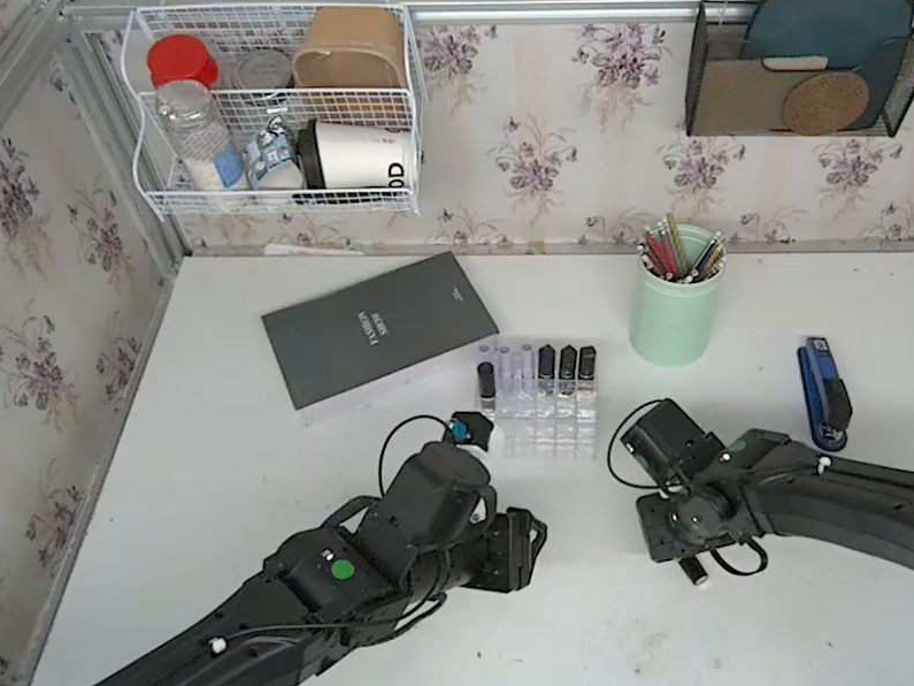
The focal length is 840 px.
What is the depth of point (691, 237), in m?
1.051
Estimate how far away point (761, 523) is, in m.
0.655
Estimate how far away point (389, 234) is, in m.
1.247
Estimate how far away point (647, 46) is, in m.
1.047
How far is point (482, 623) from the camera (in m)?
0.883
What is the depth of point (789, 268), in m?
1.223
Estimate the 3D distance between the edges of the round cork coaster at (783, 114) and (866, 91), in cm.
9.6
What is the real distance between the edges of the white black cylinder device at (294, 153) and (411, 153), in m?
0.126
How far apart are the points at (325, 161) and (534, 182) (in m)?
0.344
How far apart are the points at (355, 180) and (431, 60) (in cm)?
20.4
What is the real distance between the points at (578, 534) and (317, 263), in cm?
57.7
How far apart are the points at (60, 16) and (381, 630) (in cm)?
79.3
